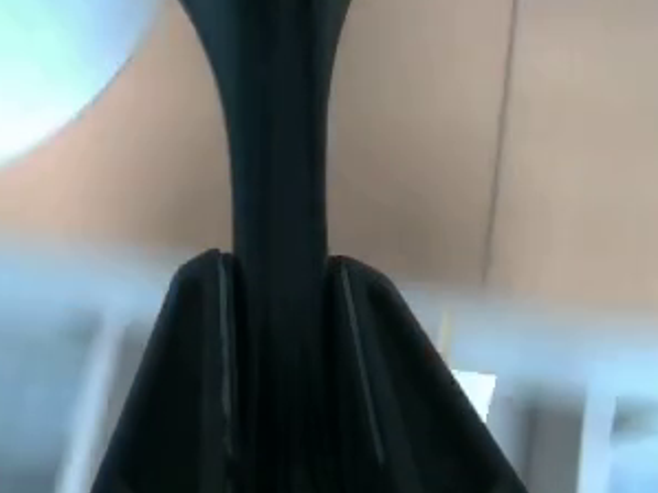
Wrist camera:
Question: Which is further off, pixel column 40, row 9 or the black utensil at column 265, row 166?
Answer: pixel column 40, row 9

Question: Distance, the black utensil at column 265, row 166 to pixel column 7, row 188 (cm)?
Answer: 17.2 centimetres

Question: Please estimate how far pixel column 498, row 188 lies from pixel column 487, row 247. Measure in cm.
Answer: 2.0 centimetres

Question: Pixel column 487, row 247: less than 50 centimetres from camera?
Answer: yes

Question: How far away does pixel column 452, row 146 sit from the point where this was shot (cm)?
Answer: 25.1 centimetres

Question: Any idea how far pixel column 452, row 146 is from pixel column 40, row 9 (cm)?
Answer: 14.1 centimetres

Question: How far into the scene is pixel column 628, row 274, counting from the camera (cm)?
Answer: 24.0 centimetres

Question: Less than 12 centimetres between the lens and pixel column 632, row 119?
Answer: no

